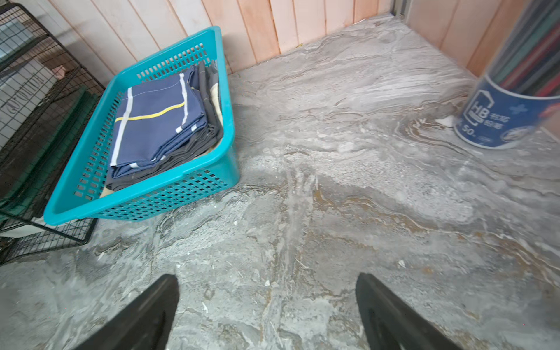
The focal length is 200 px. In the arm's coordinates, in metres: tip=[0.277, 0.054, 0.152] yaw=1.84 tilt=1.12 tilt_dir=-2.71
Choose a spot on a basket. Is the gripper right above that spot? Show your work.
Basket: at (151, 199)
Spot straight below the gripper: (316, 308)
Error right in the picture ~ -0.191 m
Error up in the picture ~ 0.110 m
Picture right, in the arm's axes = (cos(yaw), sin(yaw)) = (cos(1.84), sin(1.84)) = (-0.266, 0.964)
Picture up, in the arm's axes = (-sin(yaw), cos(yaw)) = (-0.964, -0.266)
Move = error right * picture right + error up * picture up = -0.191 * (-0.266, 0.964) + 0.110 * (-0.964, -0.266) = (-0.055, -0.213) m
New position = tip + move = (0.277, 0.054) + (-0.055, -0.213) = (0.222, -0.159) m
Distance to move = sqrt((-0.055)**2 + (-0.213)**2) = 0.220 m
Lined up (within 0.02 m)? 0.220 >= 0.02, so no
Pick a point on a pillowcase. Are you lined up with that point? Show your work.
Pillowcase: at (151, 120)
Spot straight below the gripper: (316, 308)
Error right in the picture ~ -0.219 m
Error up in the picture ~ 0.233 m
Picture right, in the arm's axes = (cos(yaw), sin(yaw)) = (cos(1.84), sin(1.84)) = (-0.266, 0.964)
Picture up, in the arm's axes = (-sin(yaw), cos(yaw)) = (-0.964, -0.266)
Move = error right * picture right + error up * picture up = -0.219 * (-0.266, 0.964) + 0.233 * (-0.964, -0.266) = (-0.166, -0.273) m
New position = tip + move = (0.277, 0.054) + (-0.166, -0.273) = (0.111, -0.219) m
Distance to move = sqrt((-0.166)**2 + (-0.273)**2) = 0.320 m
Lined up (within 0.02 m)? 0.320 >= 0.02, so no
